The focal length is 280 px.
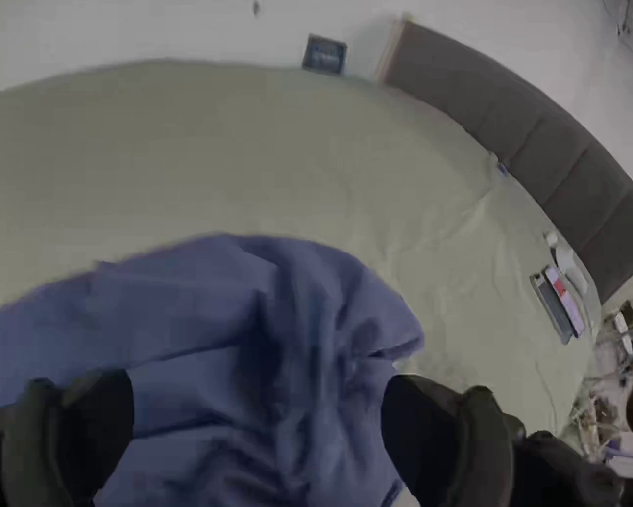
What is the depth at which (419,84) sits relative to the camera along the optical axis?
2.896 ft

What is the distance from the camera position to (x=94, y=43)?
461 mm

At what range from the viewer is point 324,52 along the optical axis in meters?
0.901

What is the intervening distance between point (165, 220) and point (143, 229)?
0.082 ft

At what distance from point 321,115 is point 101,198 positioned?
0.471 m

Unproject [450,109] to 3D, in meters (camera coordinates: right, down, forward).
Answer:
(0.476, -0.477, 0.814)

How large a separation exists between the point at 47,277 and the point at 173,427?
17.2 cm

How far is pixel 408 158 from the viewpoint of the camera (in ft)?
1.787

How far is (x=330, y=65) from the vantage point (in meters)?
0.959

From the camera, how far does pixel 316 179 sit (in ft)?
1.235

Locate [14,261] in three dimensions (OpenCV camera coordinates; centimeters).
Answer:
(-27.2, 0.8, 14.8)

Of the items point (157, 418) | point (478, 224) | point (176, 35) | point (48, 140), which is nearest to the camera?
point (157, 418)

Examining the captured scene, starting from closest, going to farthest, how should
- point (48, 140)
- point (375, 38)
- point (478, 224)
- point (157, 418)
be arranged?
point (157, 418)
point (48, 140)
point (478, 224)
point (375, 38)

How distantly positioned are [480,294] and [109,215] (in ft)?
1.534

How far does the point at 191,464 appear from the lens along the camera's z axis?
0.118 m

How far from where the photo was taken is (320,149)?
44.1 centimetres

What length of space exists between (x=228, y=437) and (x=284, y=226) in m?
0.214

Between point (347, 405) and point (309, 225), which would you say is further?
point (309, 225)

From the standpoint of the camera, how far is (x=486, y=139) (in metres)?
0.738

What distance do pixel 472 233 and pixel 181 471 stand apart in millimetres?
504

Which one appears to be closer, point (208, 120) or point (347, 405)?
point (347, 405)

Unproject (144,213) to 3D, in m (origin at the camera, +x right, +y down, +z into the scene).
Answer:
(-0.171, -0.041, 0.241)

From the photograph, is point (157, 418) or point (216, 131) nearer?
point (157, 418)
